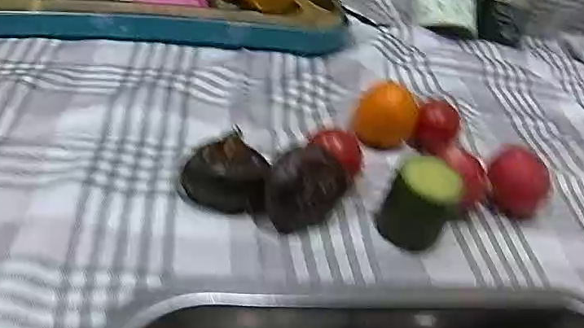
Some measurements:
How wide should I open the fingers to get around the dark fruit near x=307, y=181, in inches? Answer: Looks like 1.5 inches.
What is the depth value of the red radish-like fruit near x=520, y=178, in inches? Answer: That's 12.7 inches.
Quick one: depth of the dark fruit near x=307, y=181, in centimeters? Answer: Approximately 28.7 centimeters.
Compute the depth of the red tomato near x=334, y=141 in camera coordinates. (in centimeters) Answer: Roughly 31.7 centimeters.
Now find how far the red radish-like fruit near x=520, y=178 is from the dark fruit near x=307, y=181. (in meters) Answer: Somewhere around 0.134 meters.
